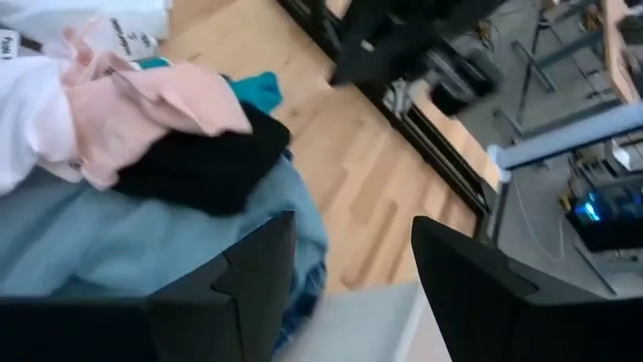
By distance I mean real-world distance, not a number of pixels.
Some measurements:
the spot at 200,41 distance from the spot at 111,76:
27 centimetres
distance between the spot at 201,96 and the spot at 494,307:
22 centimetres
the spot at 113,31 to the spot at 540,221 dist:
286 centimetres
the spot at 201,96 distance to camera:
23 centimetres
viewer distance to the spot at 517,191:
242 centimetres
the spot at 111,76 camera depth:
23 centimetres
